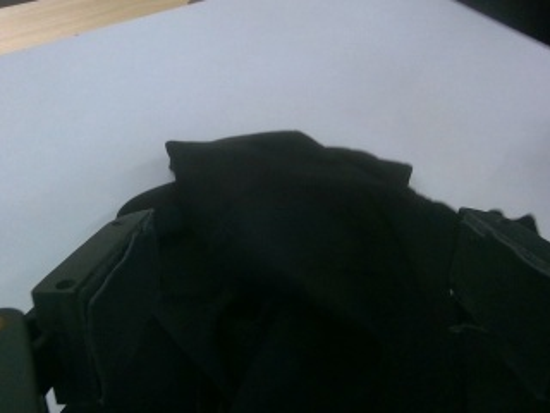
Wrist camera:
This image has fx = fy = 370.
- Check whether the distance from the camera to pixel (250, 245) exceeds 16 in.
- No.
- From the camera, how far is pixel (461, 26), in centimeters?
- About 40.9 cm.
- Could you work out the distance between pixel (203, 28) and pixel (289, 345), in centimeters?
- It's about 27.6 cm.
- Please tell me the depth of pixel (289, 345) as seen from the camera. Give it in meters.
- Approximately 0.144 m.
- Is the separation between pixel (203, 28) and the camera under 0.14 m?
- No.
